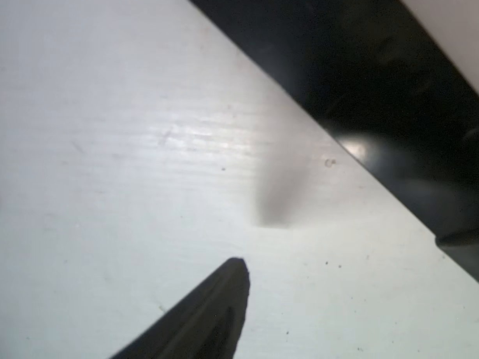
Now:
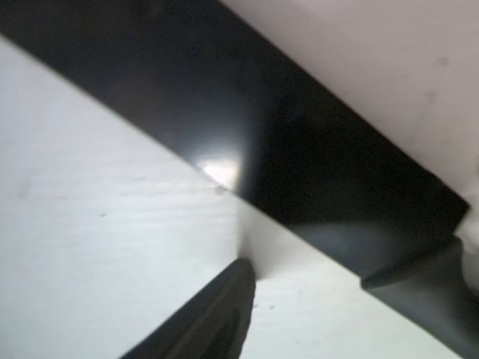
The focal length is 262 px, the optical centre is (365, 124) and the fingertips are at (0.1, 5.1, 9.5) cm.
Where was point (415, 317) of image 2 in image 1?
out of view
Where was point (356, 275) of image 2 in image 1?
[432, 234]
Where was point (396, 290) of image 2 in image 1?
[468, 251]
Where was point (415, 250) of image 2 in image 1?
out of view
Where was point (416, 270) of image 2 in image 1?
out of view
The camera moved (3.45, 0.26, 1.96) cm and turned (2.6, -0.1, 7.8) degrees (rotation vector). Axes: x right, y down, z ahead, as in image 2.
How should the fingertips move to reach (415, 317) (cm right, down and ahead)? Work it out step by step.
Same point in image 1: out of view, so can't triangulate
Depth by eye: about 9.6 cm
Right of the camera: about 1.8 cm
Down from the camera: about 6.6 cm
From the fingertips = (right, down, depth) - fingertips = (1.8, 6.6, 9.6) - (0.1, 5.1, 9.5) = (1.7, 1.5, 0.1) cm
Would closing now pinch that exact spot? maybe
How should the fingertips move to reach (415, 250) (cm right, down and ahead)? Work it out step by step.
Same point in image 1: out of view, so can't triangulate
Depth by eye: about 9.1 cm
Right of the camera: about 1.7 cm
Down from the camera: about 4.1 cm
From the fingertips = (right, down, depth) - fingertips = (1.7, 4.1, 9.1) - (0.1, 5.1, 9.5) = (1.6, -1.0, -0.4) cm
Would closing now pinch that exact spot? maybe
